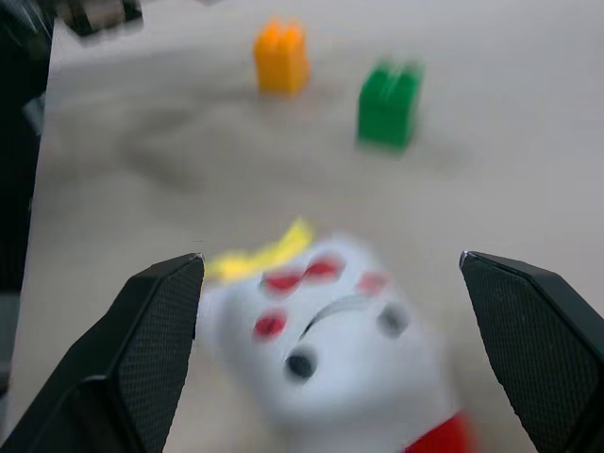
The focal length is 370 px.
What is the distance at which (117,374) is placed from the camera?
0.057 meters

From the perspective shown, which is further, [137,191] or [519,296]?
[137,191]

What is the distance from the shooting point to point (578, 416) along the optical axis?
0.205 ft

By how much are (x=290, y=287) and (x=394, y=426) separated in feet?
0.173

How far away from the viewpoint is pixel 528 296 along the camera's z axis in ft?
0.242

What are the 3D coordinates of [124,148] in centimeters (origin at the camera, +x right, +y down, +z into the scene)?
(-12.1, -5.4, 25.9)

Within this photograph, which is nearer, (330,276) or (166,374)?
(166,374)

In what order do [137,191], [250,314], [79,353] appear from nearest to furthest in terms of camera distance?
[79,353]
[250,314]
[137,191]

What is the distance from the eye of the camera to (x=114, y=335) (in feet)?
0.205

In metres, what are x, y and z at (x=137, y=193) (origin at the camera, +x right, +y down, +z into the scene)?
(-0.096, -0.019, 0.224)

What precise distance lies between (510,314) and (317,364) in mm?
53

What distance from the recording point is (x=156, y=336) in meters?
0.070

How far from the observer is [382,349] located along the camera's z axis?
11.1 centimetres

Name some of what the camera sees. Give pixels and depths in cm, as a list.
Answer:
- plush [331,329]: 11.3 cm
- green cube [388,103]: 21.1 cm

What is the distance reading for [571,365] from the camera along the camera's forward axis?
2.49 inches

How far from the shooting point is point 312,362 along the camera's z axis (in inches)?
4.25

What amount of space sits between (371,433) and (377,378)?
0.053 feet
